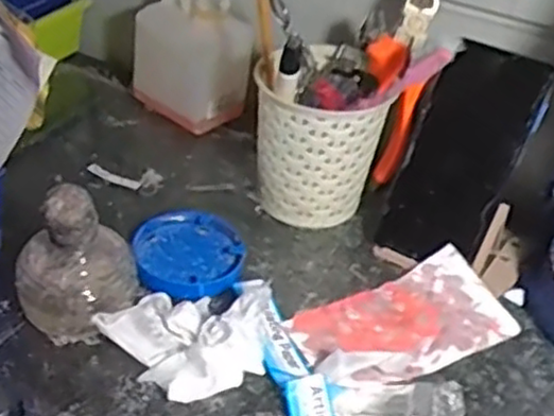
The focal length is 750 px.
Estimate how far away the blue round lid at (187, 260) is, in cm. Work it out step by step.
Endpoints: (132, 250), (245, 250)
Real size ≈ 8.2 cm
Apparent size = 245 - 132 = 113 px
Distance from the camera = focal length × real size / apparent size = 750 × 8.2 / 113 = 54.4 cm
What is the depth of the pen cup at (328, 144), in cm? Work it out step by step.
Endpoints: (262, 62), (262, 208)
Real size ≈ 11.2 cm
Apparent size = 208 - 62 = 146 px
Distance from the camera = focal length × real size / apparent size = 750 × 11.2 / 146 = 57.5 cm
